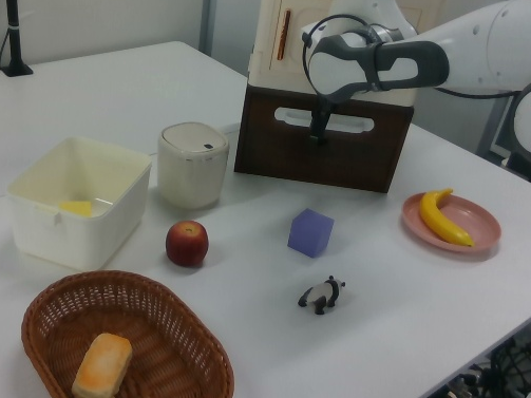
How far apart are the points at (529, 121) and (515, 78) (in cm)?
12.1
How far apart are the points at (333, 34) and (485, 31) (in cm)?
32.5
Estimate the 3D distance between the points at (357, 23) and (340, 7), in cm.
3.7
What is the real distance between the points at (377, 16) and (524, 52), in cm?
30.2
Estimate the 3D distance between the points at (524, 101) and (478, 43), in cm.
13.4
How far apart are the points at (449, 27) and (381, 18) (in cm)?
18.7
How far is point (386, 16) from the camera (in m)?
0.981
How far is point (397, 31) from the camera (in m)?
0.979
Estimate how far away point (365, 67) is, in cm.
90.3
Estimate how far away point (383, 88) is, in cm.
89.5
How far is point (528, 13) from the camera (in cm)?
72.6
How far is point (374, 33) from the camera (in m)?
0.975
